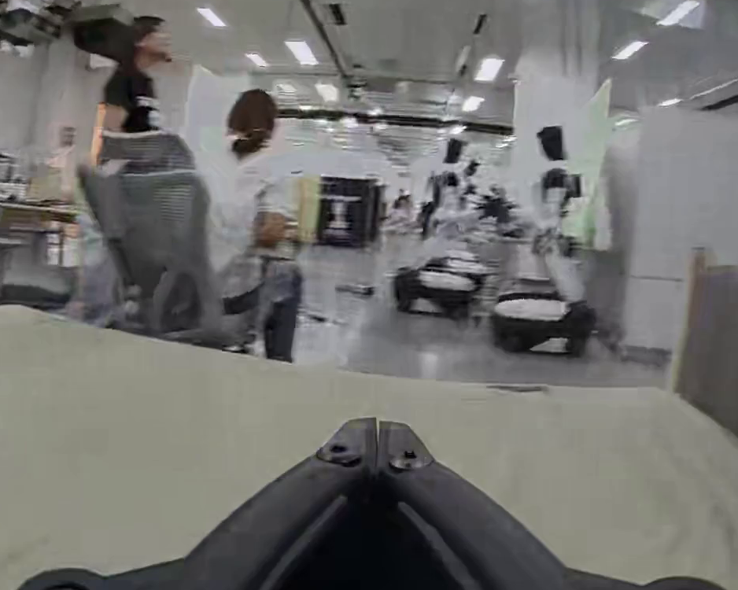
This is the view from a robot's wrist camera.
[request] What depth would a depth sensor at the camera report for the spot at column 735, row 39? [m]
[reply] 4.87
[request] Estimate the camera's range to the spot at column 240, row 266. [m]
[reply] 1.43
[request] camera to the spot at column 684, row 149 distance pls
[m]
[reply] 2.44
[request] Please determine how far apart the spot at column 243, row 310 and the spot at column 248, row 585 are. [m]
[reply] 1.50
